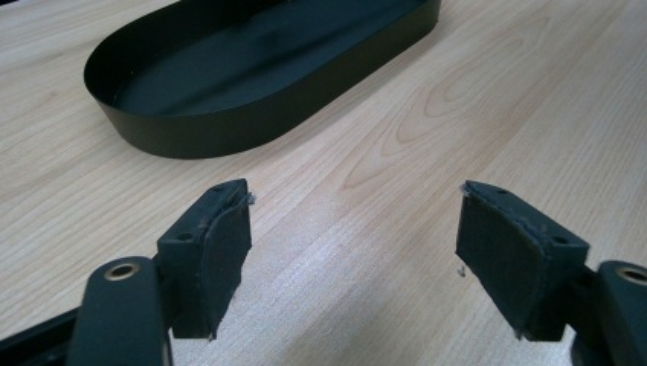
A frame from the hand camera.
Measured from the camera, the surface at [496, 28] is 0.268 m away.
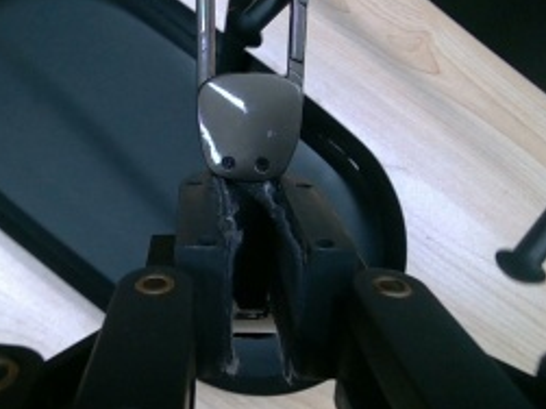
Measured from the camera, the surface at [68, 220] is 0.258 m away.
